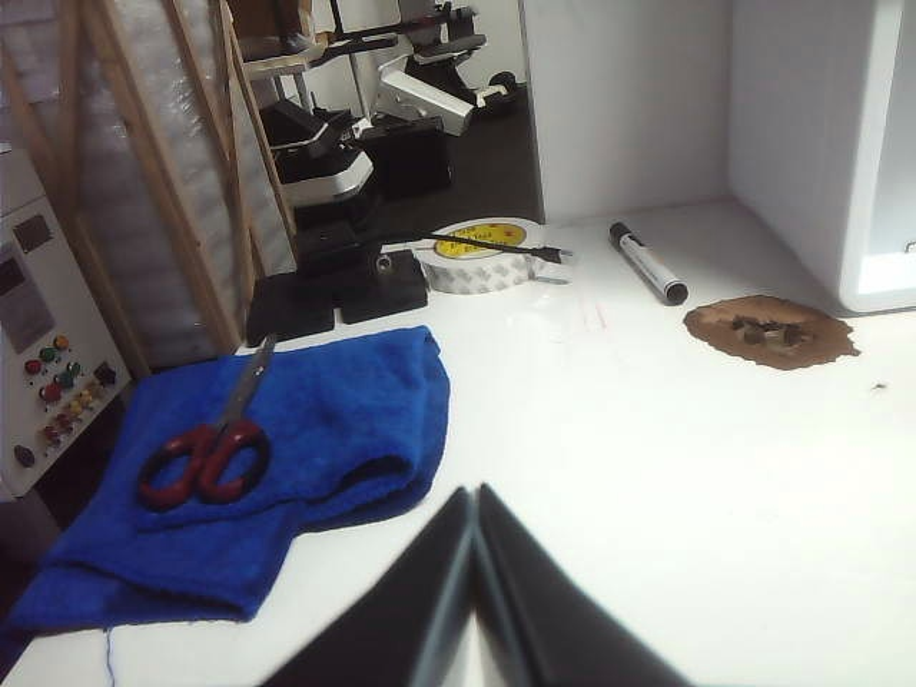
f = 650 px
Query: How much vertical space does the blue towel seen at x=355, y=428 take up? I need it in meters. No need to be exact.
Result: 0.04 m
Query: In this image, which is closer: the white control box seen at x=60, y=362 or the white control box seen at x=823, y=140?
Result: the white control box seen at x=823, y=140
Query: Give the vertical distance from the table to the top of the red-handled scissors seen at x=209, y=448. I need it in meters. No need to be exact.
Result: 0.03 m
